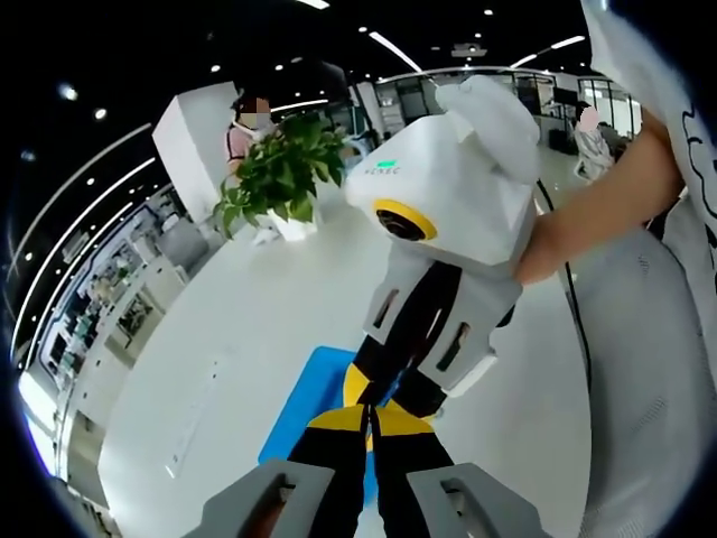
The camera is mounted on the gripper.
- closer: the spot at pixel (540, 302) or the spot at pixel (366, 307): spot at pixel (540, 302)
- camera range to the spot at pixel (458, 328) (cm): 11.6
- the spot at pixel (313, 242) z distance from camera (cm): 63.2
